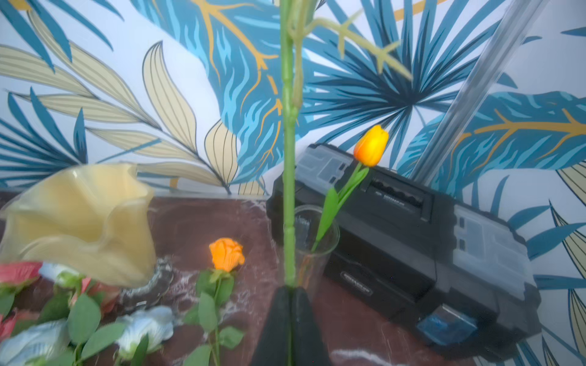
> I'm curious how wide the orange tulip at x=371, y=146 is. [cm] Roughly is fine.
It measures about 3cm.
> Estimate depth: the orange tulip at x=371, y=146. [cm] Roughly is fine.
24cm or so.
